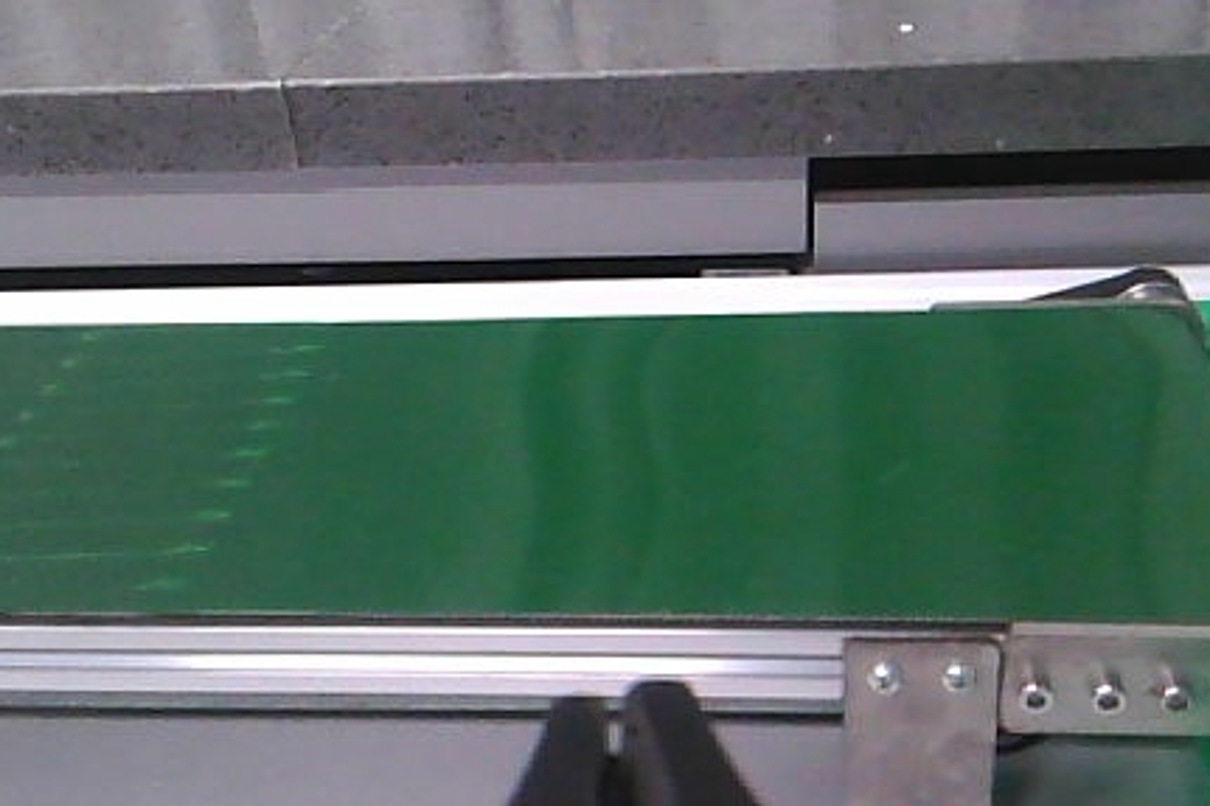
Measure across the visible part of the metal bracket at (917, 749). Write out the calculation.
True span ~ 3.3 cm
Edge pixels: (846, 749), (995, 749)
Span in pixels = 995 - 846 = 149 px
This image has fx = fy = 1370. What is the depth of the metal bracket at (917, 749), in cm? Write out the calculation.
Depth = focal length * true span / span in pixels = 1370 * 3.3 / 149 = 30.3 cm
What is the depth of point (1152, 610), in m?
0.293
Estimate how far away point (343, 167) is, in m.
0.593
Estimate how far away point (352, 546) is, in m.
0.334
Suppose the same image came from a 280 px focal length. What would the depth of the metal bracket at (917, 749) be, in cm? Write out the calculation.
Depth = focal length * true span / span in pixels = 280 * 3.3 / 149 = 6.2 cm
